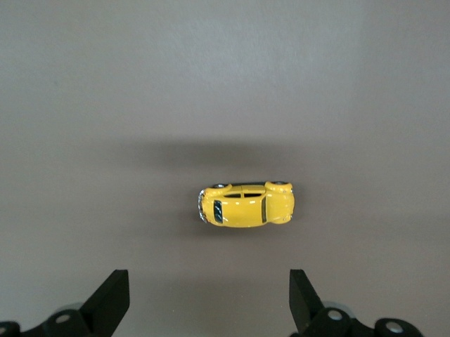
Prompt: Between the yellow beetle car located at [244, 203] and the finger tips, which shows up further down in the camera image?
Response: The finger tips

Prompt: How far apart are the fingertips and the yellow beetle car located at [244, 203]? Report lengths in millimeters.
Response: About 132 mm

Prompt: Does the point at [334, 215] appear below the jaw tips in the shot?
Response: No

